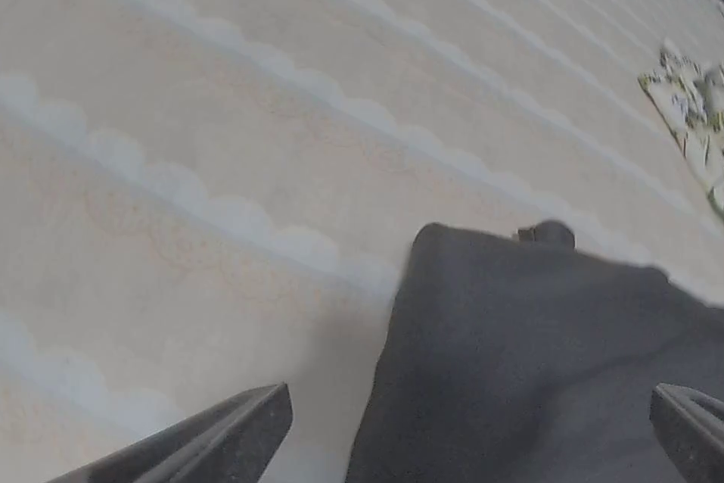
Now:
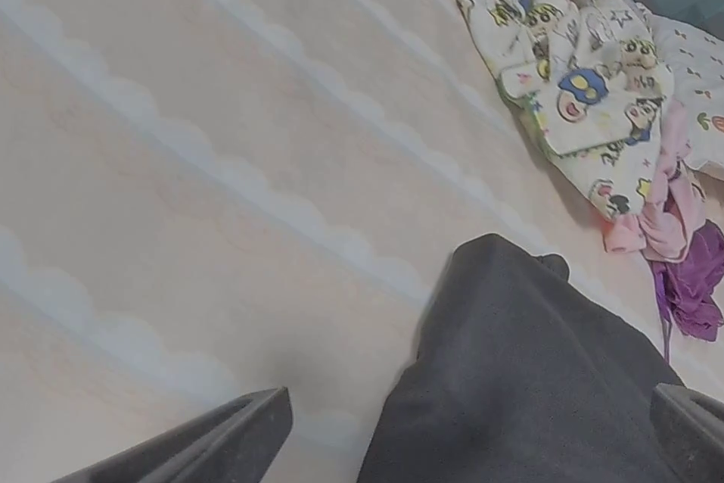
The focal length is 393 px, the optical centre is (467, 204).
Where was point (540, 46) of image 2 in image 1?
out of view
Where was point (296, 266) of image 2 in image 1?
hidden
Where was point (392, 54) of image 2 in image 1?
[677, 223]
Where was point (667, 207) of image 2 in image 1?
out of view
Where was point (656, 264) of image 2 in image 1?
out of view
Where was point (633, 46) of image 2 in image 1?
out of view
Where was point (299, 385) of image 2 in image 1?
hidden
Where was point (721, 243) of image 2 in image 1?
out of view
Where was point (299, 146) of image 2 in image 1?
hidden
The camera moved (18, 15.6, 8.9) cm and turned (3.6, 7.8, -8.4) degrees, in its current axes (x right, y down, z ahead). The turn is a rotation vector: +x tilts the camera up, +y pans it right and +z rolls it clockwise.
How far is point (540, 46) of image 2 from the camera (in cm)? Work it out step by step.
In image 1: out of view, so can't triangulate
Depth by eye ≈ 35.1 cm
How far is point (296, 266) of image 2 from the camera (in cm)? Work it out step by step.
In image 1: hidden, so can't triangulate
Depth by eye ≈ 15.5 cm
